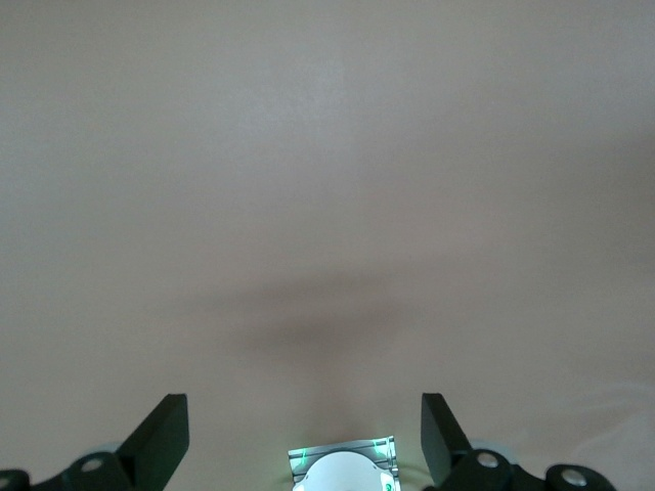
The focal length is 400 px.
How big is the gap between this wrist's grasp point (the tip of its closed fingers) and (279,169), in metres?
0.489

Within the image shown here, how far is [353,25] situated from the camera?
1.872ft

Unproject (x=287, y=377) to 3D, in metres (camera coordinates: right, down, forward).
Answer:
(-0.076, 0.222, 0.688)

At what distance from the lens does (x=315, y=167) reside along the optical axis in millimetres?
613

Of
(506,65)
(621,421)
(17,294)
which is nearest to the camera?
(506,65)

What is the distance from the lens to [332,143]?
0.606 metres

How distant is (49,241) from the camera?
621mm

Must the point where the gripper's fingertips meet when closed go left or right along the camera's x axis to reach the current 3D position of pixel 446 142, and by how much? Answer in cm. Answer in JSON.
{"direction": "right", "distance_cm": 19.0}

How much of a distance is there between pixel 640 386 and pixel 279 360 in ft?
2.151

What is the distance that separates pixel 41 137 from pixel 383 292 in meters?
0.576

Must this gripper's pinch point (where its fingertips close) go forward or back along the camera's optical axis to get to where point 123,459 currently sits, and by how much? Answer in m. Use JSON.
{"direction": "back", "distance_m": 0.052}

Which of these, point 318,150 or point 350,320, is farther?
point 350,320

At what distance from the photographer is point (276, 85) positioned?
0.585 meters

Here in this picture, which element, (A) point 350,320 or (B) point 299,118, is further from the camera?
(A) point 350,320

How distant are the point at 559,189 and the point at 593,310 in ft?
0.739

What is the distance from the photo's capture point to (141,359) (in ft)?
2.196

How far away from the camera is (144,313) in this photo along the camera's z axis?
0.652m

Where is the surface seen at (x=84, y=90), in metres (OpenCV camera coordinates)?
(-0.360, -0.233, 0.575)

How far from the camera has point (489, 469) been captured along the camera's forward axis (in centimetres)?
10.0

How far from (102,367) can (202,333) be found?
7.17 inches

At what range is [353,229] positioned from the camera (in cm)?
63.7

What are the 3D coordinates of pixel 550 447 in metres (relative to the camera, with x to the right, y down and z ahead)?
(0.411, 0.371, 0.737)

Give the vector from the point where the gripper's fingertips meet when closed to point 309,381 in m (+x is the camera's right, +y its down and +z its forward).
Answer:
(-0.026, 0.167, 0.527)

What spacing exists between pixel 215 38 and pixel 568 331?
745mm

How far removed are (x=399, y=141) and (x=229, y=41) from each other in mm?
288

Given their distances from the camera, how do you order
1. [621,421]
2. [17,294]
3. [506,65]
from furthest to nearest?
[621,421], [17,294], [506,65]
